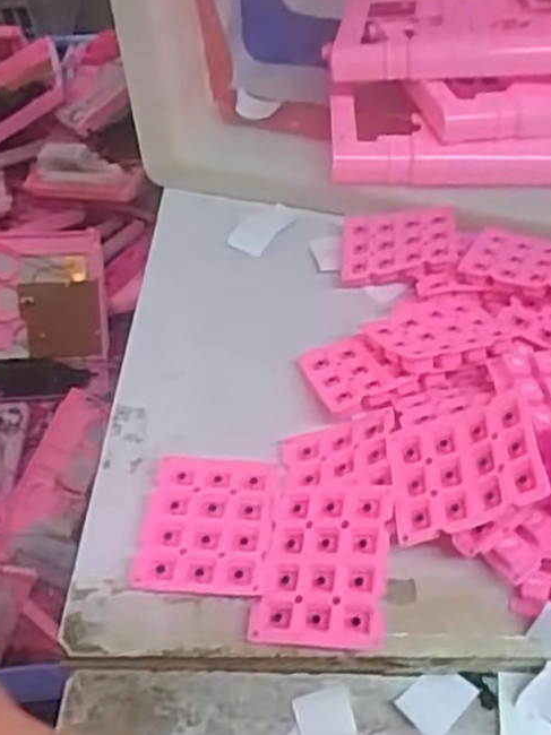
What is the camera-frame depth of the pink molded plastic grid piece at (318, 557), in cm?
31.1
